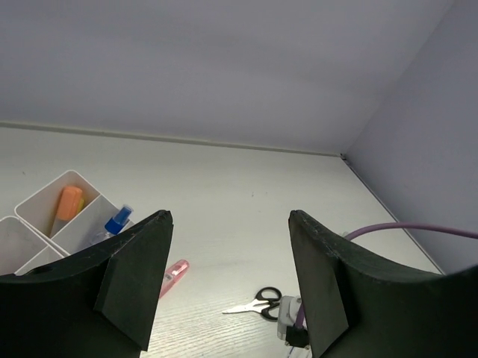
The separation between the fingertips and the pink marker measures 14.3 in.
Laterally, the black-handled scissors lies away from the gripper tips by 1.6 in to the right.
The lateral shift required before the jaws line up with the small blue-capped bottle is 6.4 in to the left.
